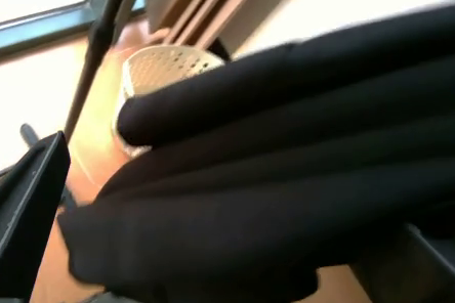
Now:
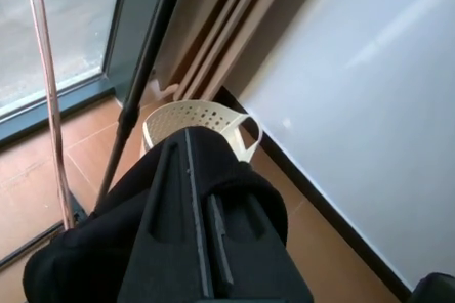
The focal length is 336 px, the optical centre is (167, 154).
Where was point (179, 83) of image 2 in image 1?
[171, 27]
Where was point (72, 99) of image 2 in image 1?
[46, 27]
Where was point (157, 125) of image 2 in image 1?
[140, 69]
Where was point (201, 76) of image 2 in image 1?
[196, 21]
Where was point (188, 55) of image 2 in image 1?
out of view
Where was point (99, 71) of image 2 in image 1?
out of view
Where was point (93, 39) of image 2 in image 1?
out of view
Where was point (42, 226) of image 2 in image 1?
out of view
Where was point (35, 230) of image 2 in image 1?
out of view
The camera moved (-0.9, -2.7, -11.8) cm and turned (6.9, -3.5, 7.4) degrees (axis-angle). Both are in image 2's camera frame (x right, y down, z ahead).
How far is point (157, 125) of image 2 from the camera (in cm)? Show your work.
In image 1: (140, 69)
Lens distortion: small
Without the rotation = (140, 69) rotated by (-6.9, 3.5, -7.4) degrees = (153, 114)
Disparity in y = 114 - 125 = -11 px
Pixels from centre = 114 - 154 = -40 px
Depth = (focal length × move down - pixels from centre × move ahead) / disparity = (336 × (-2.7) - (-40) × (-11.8)) / (-11) = (-907.2 - 472) / (-11) = -1379.2 / (-11) = 125.4 cm
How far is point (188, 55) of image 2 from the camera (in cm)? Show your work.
In image 1: out of view, so can't triangulate
Depth by eye ≈ 137.1 cm
